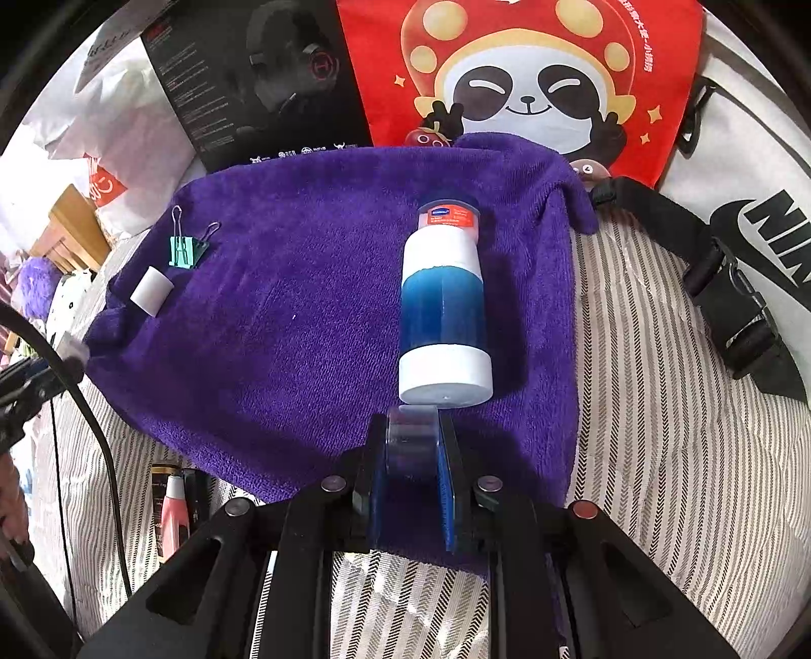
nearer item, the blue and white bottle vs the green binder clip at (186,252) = blue and white bottle
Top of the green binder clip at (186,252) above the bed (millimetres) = 28
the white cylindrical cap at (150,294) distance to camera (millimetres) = 174
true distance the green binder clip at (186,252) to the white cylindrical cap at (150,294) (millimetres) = 47
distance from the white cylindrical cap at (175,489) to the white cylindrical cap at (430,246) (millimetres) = 171
